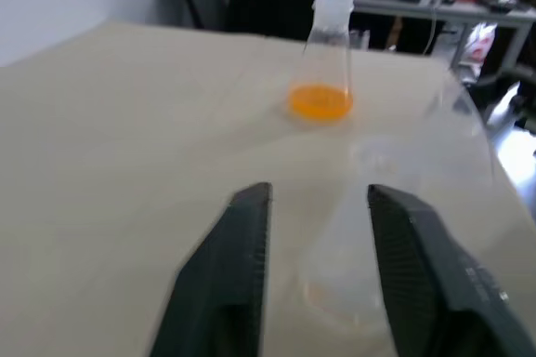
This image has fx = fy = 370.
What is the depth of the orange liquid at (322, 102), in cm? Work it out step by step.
Actual size ~ 8.8 cm
Endpoints: (288, 102), (352, 102)
Size in pixels = 352 - 288 = 64 px
Distance = focal length * actual size / size in pixels = 370 * 8.8 / 64 = 50.9 cm
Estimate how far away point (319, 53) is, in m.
0.449
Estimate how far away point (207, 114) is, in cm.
49.7
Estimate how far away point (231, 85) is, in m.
0.578
